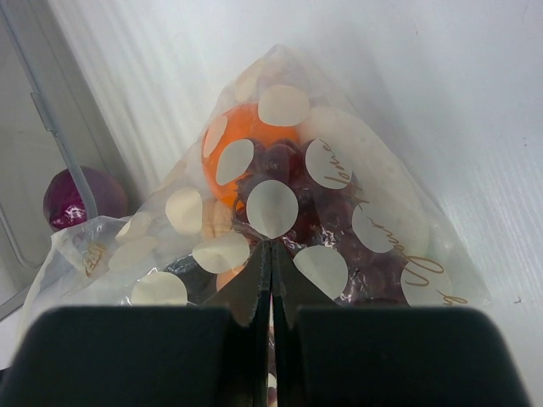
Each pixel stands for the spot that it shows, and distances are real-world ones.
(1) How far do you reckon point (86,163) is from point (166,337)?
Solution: Around 391 mm
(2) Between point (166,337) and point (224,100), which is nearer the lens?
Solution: Point (166,337)
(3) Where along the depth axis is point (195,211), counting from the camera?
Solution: Around 168 mm
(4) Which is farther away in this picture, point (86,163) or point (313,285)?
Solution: Point (86,163)
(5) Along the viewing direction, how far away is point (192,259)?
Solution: Around 157 mm
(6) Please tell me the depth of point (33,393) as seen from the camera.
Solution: Around 30 mm
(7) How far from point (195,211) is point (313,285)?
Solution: Around 91 mm
